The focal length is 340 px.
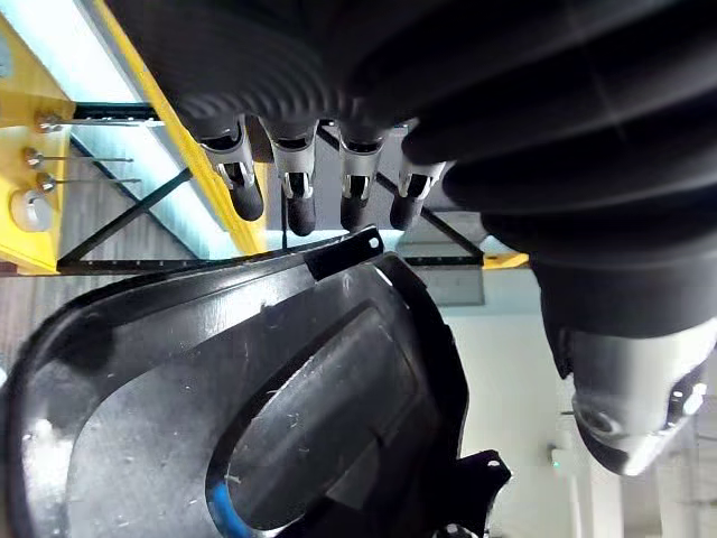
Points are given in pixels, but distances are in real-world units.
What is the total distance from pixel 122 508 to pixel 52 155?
38.25 inches

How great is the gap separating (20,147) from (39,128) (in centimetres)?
7.7

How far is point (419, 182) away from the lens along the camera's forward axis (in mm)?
148

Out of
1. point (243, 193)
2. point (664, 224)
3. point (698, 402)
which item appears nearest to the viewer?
point (664, 224)

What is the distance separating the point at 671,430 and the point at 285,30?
0.577 feet

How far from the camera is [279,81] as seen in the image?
75mm

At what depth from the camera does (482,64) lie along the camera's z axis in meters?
0.051

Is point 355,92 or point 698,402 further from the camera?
point 698,402

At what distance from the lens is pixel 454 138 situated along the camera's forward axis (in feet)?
0.212

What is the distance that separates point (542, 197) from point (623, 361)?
0.068m

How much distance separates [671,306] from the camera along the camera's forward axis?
3.06 inches

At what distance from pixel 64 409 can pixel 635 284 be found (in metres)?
0.160

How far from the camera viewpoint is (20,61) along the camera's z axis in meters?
0.679

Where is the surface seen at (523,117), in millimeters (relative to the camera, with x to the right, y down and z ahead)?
(24, -26, 53)

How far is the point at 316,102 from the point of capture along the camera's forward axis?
0.079m

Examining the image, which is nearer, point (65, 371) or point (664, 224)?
point (664, 224)

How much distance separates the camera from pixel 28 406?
0.095 meters

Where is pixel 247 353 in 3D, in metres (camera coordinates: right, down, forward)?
(-0.058, 0.035, 0.163)

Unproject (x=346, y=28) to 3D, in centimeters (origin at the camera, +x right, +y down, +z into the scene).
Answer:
(-0.4, -4.2, 5.7)

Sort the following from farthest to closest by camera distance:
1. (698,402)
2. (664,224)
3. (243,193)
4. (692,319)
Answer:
(243,193) → (698,402) → (692,319) → (664,224)

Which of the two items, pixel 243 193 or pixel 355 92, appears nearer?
pixel 355 92

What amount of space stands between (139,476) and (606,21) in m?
0.175

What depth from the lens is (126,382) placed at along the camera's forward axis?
12.2 cm
